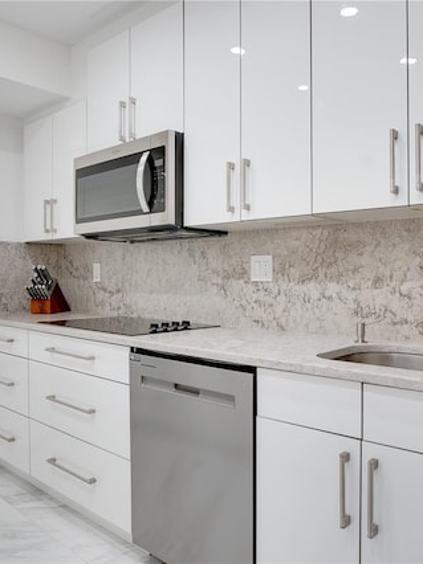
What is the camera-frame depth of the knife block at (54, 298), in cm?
314.3
